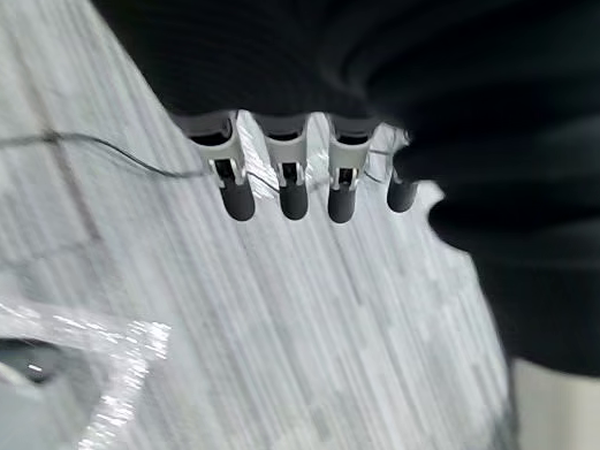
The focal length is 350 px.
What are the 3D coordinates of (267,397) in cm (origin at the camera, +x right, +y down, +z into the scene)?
(-6.2, 33.2, 65.3)

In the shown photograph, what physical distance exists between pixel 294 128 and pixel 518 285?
100 mm

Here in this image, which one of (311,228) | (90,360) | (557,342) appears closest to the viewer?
(557,342)

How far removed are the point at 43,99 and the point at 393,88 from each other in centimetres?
63.5

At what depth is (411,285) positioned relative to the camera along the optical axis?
0.90 metres

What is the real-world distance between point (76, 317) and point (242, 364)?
0.904 ft

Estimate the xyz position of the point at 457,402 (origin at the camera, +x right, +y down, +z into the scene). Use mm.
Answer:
(438, 492, 911)

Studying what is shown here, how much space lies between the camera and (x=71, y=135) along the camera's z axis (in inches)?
21.78

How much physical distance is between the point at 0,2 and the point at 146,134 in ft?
0.81

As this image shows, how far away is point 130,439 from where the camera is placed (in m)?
0.53

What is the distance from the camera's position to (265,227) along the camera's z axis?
70.8 centimetres

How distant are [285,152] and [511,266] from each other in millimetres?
112

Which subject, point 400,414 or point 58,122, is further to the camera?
point 400,414

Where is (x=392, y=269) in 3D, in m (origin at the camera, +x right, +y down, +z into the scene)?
(0.237, 0.116, 0.873)

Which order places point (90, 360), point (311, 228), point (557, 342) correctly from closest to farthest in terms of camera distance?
point (557, 342) < point (90, 360) < point (311, 228)

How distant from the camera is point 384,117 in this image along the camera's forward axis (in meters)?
0.07

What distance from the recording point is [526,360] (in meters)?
0.07

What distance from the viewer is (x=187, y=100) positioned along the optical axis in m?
0.09

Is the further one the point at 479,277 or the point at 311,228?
the point at 311,228

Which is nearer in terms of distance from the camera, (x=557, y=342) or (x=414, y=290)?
(x=557, y=342)

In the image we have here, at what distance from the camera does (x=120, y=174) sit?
57.9 cm

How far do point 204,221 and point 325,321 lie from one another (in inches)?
13.21

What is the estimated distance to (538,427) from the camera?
2.60 inches
